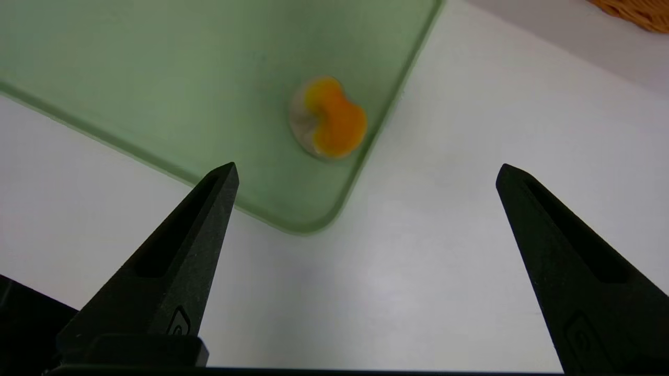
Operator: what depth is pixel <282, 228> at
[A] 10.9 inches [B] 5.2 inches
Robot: [A]
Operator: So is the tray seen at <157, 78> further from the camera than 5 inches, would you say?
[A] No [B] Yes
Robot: [B]
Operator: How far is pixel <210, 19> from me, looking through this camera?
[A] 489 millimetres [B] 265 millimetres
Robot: [B]
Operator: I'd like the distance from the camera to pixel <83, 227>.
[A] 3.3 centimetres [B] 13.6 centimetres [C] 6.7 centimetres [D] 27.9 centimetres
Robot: [D]
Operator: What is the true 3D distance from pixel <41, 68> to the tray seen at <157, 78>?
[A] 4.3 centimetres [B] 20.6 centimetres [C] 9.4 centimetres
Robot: [C]
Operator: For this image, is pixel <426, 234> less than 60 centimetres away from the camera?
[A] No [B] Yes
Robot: [B]
